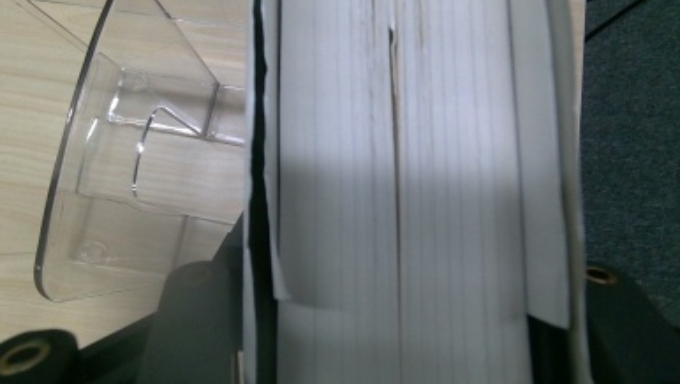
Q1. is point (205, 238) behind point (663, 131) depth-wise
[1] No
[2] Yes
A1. 1

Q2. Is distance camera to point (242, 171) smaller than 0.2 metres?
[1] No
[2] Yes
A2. 1

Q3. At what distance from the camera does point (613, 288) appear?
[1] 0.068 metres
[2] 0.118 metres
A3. 1

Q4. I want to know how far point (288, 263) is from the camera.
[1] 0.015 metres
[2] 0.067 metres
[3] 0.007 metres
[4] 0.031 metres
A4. 2

